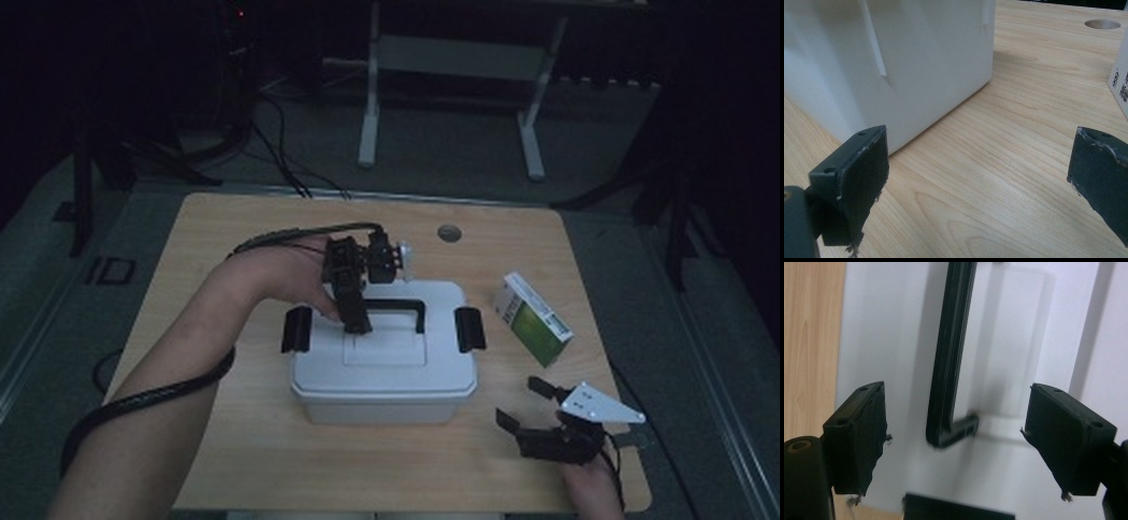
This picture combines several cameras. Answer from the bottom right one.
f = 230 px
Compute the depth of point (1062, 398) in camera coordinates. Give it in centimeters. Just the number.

9.1

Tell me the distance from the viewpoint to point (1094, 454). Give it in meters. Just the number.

0.075

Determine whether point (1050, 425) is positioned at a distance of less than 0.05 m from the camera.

no

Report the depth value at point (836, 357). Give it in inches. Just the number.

11.1

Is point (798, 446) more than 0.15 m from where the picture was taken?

no

